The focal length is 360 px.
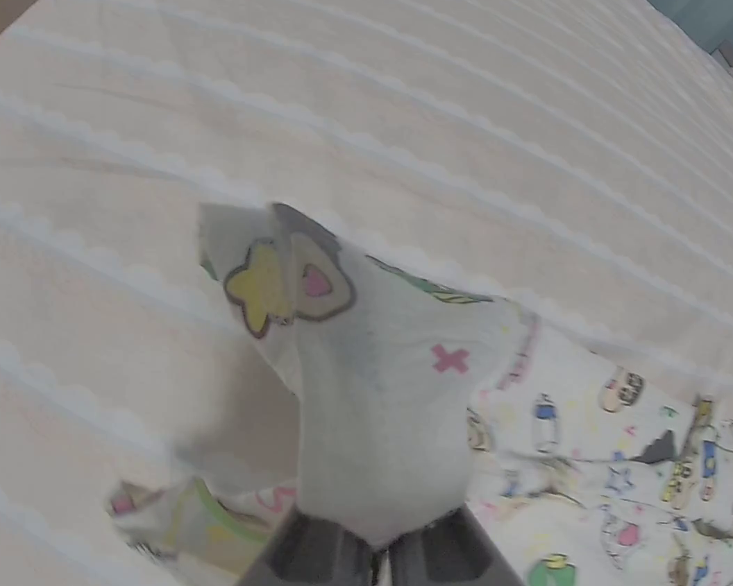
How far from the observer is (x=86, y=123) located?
0.21m

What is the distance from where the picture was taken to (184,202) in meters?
0.21

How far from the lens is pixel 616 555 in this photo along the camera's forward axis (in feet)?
0.63

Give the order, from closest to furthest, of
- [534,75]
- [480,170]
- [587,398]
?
[587,398], [480,170], [534,75]

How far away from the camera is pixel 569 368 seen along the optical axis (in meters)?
0.23

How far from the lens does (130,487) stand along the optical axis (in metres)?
0.16

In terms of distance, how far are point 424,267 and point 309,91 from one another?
166 mm

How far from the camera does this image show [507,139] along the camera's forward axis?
29.5 centimetres

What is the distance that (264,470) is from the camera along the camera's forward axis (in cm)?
18.0

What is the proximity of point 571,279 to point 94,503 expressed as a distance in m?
0.35

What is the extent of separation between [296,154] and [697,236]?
477mm

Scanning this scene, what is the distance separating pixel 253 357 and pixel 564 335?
0.705 ft

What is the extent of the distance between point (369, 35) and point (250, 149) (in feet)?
0.60

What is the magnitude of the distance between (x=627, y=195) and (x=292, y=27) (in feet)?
1.25

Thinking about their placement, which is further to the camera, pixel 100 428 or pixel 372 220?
pixel 372 220

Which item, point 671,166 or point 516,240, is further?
point 671,166

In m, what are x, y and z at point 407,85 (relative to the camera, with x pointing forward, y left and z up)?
(0.285, -0.036, 0.182)

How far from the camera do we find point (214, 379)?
0.19 metres

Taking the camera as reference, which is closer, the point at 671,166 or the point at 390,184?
the point at 390,184

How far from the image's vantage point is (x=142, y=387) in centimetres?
17.6

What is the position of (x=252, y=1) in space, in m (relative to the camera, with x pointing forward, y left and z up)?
(0.279, 0.116, 0.285)

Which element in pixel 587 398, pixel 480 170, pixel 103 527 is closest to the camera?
pixel 103 527

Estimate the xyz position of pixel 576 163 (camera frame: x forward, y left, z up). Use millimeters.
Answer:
(312, -210, 127)
